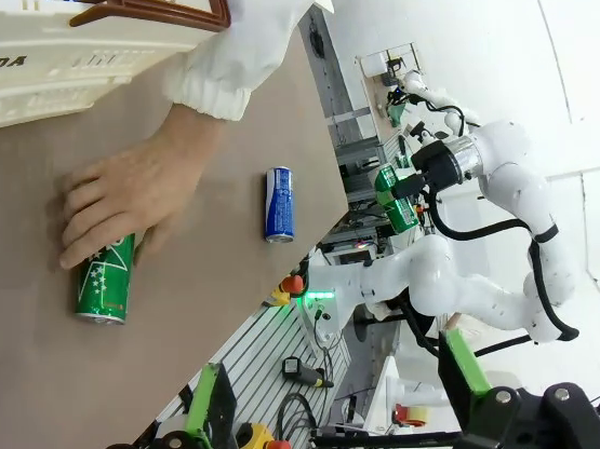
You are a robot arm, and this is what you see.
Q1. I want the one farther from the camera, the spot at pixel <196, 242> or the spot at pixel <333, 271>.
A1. The spot at pixel <333, 271>

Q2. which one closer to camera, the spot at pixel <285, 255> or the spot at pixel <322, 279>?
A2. The spot at pixel <285, 255>

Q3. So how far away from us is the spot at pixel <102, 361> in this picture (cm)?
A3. Around 35.5 cm

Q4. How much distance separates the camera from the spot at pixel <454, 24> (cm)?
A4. Around 355.9 cm

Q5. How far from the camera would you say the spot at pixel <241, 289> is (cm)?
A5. Around 60.6 cm

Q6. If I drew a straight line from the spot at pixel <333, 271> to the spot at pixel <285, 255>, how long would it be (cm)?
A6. Around 31.0 cm

